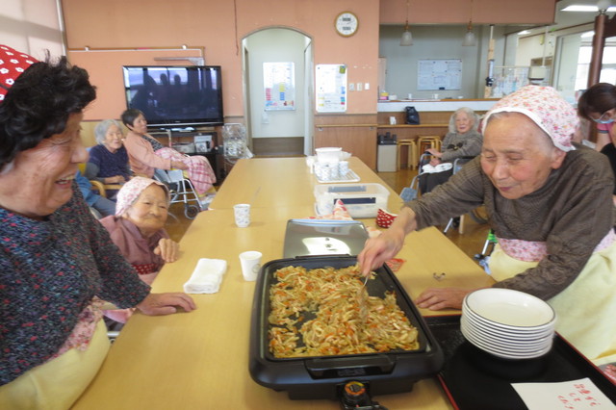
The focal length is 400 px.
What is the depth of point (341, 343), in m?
0.821
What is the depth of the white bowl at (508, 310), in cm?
101.8
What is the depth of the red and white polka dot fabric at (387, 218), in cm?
196.4
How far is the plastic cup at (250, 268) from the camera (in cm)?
142.9
